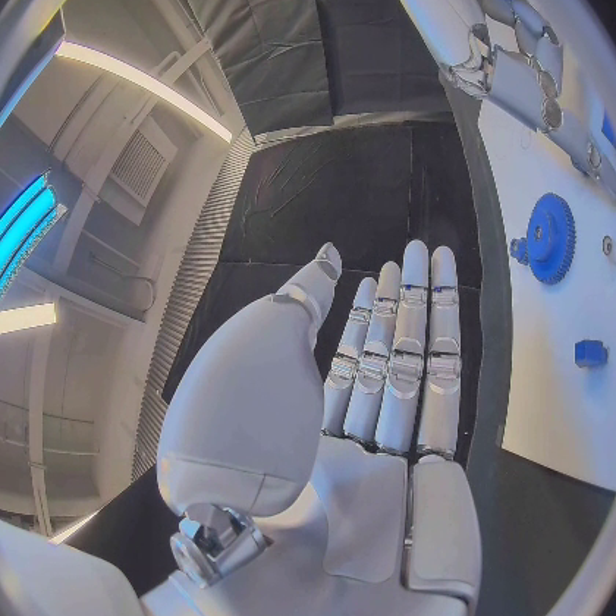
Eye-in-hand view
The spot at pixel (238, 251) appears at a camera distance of 1.07m.
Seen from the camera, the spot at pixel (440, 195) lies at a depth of 0.66m.
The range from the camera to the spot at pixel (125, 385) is 1.24m.
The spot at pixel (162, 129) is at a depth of 1.46m.
